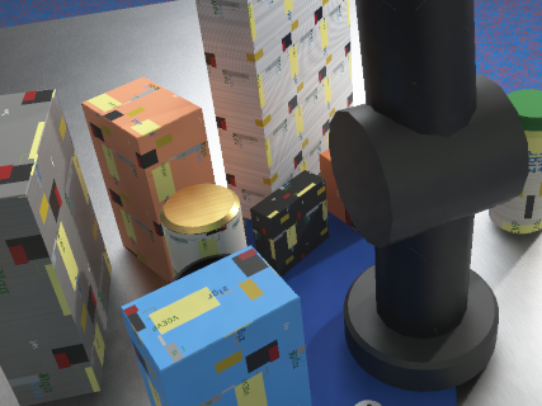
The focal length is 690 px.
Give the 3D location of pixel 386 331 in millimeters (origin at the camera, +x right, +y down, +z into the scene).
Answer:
(96, 106, 571)

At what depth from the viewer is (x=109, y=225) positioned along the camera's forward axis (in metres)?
0.782

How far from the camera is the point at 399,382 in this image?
0.559 metres

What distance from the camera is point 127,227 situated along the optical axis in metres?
0.712

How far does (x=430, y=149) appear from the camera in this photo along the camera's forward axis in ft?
1.461

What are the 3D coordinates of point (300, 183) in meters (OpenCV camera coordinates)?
(0.029, -0.019, 0.675)

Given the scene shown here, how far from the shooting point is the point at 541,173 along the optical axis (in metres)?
0.640

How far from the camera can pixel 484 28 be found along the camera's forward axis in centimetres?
262.0

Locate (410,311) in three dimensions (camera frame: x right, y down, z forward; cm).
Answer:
(11.1, 8.6, 54.5)

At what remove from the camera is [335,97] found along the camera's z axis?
806mm

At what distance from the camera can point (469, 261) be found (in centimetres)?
53.9

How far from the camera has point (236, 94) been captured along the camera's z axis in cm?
66.3
